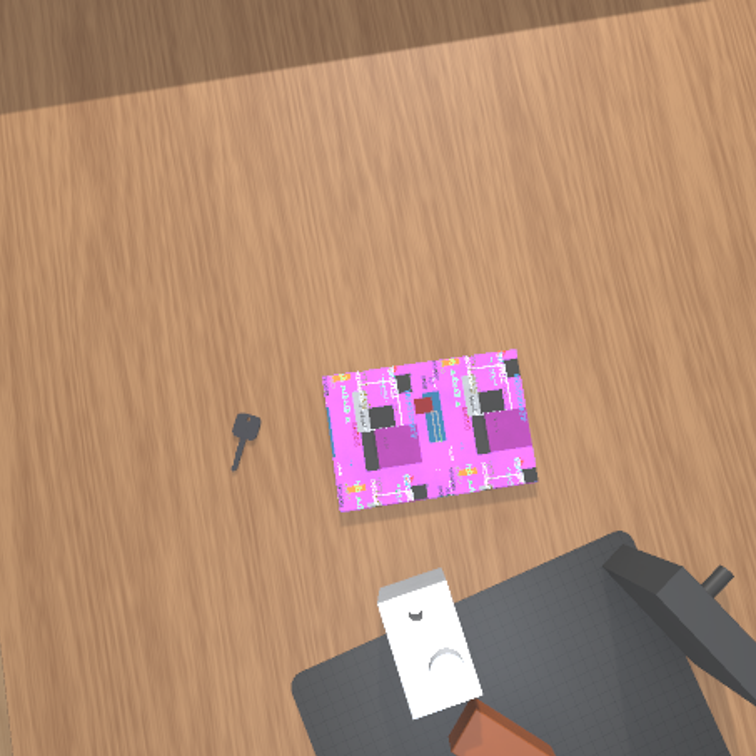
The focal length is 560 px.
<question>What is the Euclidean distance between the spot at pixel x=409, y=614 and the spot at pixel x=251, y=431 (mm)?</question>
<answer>225</answer>
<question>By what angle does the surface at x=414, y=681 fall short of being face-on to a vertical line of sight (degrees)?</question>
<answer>0</answer>
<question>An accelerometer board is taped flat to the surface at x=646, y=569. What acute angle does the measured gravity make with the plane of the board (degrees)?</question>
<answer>0</answer>
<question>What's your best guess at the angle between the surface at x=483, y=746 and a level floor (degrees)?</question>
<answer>0</answer>
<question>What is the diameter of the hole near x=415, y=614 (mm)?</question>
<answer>12</answer>
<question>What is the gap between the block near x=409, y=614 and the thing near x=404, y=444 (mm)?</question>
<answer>66</answer>
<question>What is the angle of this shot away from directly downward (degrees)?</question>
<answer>9</answer>
